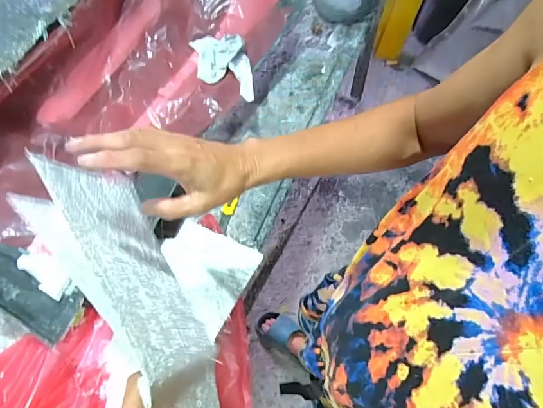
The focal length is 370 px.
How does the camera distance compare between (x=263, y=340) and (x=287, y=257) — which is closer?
(x=263, y=340)

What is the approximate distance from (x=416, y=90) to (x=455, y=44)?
9.82 inches

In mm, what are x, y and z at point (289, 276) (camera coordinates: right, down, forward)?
(66, 277, 1439)

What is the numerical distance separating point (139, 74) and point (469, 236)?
2.185 feet

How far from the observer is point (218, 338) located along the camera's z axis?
2.043 ft

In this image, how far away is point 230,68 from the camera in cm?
71.9

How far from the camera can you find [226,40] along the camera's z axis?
0.737 m

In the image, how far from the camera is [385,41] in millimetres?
1852

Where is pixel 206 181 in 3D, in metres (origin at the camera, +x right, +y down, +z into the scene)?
(-0.063, -0.022, 0.353)

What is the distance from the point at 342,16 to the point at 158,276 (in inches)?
31.89

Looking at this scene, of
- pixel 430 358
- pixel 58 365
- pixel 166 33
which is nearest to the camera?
pixel 430 358

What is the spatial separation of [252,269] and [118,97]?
41.4cm

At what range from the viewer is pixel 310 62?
0.913 m

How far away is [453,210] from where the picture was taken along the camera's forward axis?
0.866 ft

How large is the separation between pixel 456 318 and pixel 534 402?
6.1 cm

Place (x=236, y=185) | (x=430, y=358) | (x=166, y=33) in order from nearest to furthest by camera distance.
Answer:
(x=430, y=358)
(x=236, y=185)
(x=166, y=33)

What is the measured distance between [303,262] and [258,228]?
777mm

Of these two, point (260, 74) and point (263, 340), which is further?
point (263, 340)

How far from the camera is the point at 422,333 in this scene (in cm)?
28.5

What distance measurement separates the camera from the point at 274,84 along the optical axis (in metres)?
0.901

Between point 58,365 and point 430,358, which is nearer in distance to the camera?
point 430,358

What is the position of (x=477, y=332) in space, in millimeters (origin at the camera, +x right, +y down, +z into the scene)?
(128, 80, 239)

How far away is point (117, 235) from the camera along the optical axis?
39.9cm
